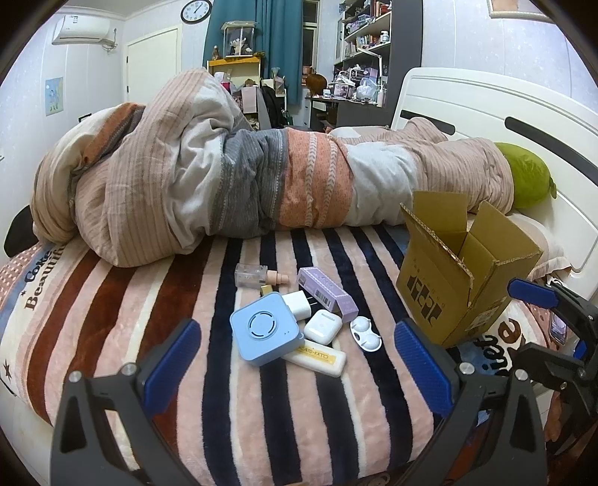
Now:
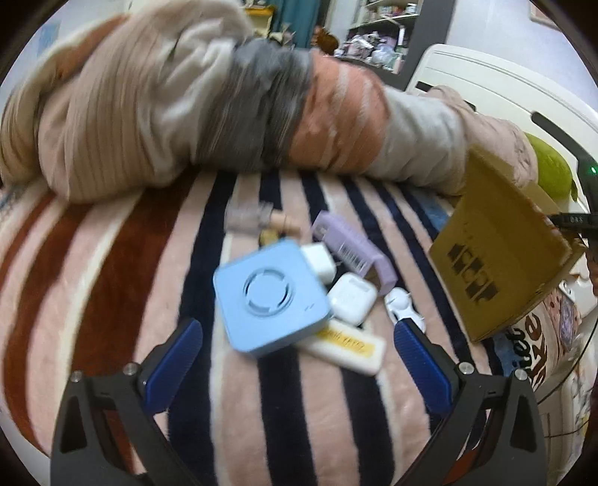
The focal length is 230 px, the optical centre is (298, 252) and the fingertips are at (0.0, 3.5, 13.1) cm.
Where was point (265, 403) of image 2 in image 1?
[263, 394]
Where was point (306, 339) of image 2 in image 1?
[289, 353]
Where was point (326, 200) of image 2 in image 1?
[311, 253]
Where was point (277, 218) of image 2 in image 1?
[271, 276]
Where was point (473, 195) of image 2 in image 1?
[415, 237]
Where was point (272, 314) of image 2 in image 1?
[265, 338]
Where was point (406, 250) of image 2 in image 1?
[374, 285]
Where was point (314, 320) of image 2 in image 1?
[288, 340]
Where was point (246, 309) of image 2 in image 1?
[250, 336]
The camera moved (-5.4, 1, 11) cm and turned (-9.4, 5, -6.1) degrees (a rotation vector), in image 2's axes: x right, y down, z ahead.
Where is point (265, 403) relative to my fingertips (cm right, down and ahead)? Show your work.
In image 1: (263, 394)
Lens distortion: too large to triangulate
Estimated depth ≈ 14.6 cm
Right of the camera ≈ -2.6 cm
Down from the camera ≈ 11.6 cm
Offset = (right, down, depth) - fingertips = (-2.6, 11.6, 14.6) - (0.0, 3.5, 13.1) = (-2.6, 8.1, 1.5) cm
Between the fingers? no
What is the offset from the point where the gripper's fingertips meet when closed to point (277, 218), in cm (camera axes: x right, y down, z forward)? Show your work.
In image 1: (271, 276)
Lens distortion: small
Corrected for the turn = (271, 276) rotated by (9.4, -5, 6.1) degrees = (250, 234)
Disparity in x = 250 - 277 = -27 px
Pixels from centre = 250 - 298 = -48 px
Depth = (focal length * move right - pixels from centre * move ahead) / disparity = (230 * (-5.4) - (-48) * 11) / (-27) = (-1242 - (-528)) / (-27) = -714 / (-27) = 26.4 cm
Right of the camera = (x - centre x) * depth / focal length = (277 - 298) * 26.4 / 230 = -2.4 cm
Down from the camera = (y - centre y) * depth / focal length = (218 - 252) * 26.4 / 230 = -3.9 cm
Offset = (right, down, depth) - fingertips = (-2.4, -3.9, 26.4) - (0.0, 3.5, 13.1) = (-2.4, -7.4, 13.3) cm
Between the fingers? no
